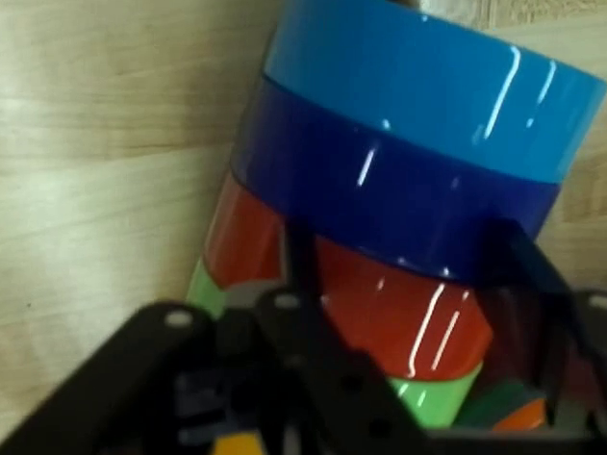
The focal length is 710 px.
Input: Which sits in front relative to the camera, the dark blue cup @ [392, 178] or pixel [590, 340]?
(A) the dark blue cup @ [392, 178]
(B) pixel [590, 340]
Output: (B) pixel [590, 340]
Input: Distance of the light blue cup @ [431, 72] relative to the dark blue cup @ [392, 178]?
(A) 15 mm
(B) 25 mm
(C) 9 mm
(D) 5 mm
Output: (B) 25 mm
Input: What depth does the camera see the red cup @ [403, 307] at?
(A) 62 mm
(B) 174 mm
(C) 104 mm
Output: (B) 174 mm
Input: Distance from camera to pixel [298, 108]: does it exceed 410 mm?
(A) Yes
(B) No
Output: (B) No
Input: Distance from camera: which is greater, pixel [71, 1] or the light blue cup @ [431, 72]?
(A) pixel [71, 1]
(B) the light blue cup @ [431, 72]
Output: (A) pixel [71, 1]
Input: Can you tell if pixel [81, 398] is closer to the camera than pixel [526, 345]?
(A) Yes
(B) No
Output: (A) Yes
Input: Work out how far pixel [342, 170] is from the red cup @ [403, 307].
(A) 70 mm
(B) 37 mm
(C) 134 mm
(D) 257 mm
Output: (B) 37 mm
